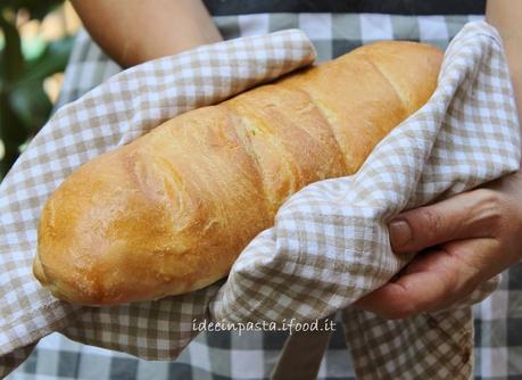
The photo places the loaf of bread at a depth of 0.702 m.
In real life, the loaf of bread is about 0.290 m long.
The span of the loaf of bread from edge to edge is 0.089 m.
